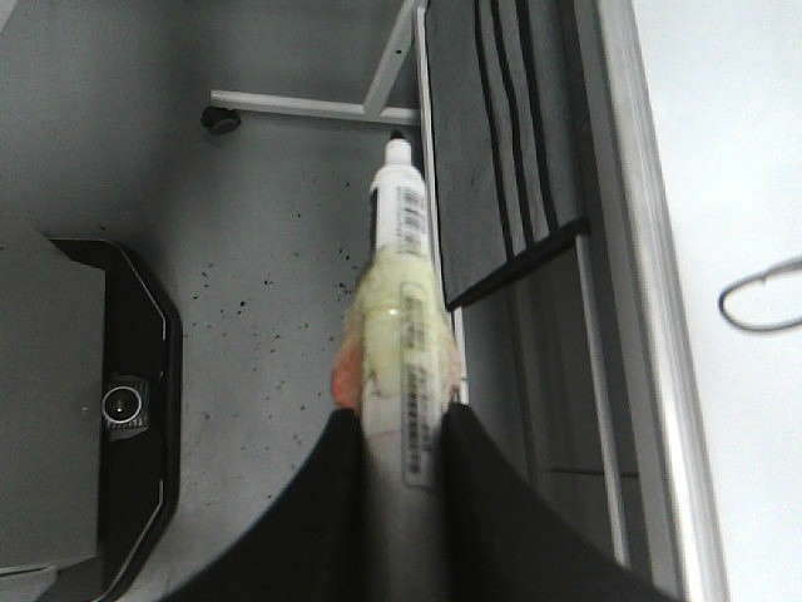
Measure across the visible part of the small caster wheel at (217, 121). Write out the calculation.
Actual size ≈ 6.7 cm
Edge pixels: (201, 121), (239, 121)
Size in pixels = 239 - 201 = 38 px
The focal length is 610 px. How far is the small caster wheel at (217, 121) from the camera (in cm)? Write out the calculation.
Depth = focal length × actual size / size in pixels = 610 × 6.7 / 38 = 107.6 cm
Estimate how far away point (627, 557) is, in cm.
39.5
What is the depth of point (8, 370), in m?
0.60
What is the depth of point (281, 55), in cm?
119.1
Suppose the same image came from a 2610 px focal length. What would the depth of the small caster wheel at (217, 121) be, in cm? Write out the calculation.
Depth = focal length × actual size / size in pixels = 2610 × 6.7 / 38 = 460.2 cm
